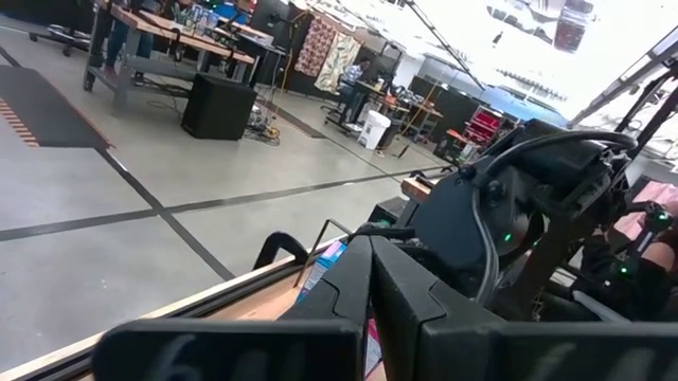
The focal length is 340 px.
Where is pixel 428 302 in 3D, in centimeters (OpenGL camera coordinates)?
(1.7, -2.1, -6.5)

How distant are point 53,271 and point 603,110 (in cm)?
586.8

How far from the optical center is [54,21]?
385.8cm

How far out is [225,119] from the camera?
3441 mm

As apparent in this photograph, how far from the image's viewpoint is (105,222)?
1.79m

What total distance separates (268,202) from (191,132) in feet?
4.09

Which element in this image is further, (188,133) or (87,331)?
(188,133)

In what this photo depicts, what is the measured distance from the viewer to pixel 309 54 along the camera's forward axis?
13.466ft

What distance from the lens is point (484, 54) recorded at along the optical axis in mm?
4987

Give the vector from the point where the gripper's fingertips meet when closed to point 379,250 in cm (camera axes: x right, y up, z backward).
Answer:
(0.0, 0.4, 1.6)

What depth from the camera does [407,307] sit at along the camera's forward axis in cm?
6.7

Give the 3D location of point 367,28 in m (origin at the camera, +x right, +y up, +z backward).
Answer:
(0.402, 2.566, -5.285)

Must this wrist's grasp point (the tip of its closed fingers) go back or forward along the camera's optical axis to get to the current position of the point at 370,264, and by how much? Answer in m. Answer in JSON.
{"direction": "back", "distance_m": 0.026}

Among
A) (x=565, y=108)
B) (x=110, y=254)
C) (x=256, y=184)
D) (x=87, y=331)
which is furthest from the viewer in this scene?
(x=565, y=108)

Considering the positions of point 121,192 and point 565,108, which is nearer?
point 121,192

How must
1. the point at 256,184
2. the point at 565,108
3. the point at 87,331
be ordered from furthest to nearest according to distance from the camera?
the point at 565,108, the point at 256,184, the point at 87,331

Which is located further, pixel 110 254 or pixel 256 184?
pixel 256 184

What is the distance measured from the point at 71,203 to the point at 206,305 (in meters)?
1.80

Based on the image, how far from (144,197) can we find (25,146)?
2.494 ft

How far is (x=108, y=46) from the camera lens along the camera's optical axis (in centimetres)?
332.7

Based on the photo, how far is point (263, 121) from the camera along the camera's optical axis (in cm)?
431.0

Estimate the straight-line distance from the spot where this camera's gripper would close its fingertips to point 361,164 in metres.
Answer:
4.70

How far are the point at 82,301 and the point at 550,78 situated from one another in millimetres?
5607

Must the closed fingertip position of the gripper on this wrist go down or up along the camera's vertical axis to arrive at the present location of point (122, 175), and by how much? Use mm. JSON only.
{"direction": "up", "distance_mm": 142}

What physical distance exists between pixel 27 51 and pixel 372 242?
15.616 feet

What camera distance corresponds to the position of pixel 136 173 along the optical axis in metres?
2.34

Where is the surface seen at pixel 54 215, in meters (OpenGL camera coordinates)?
(-1.425, -0.107, -1.688)
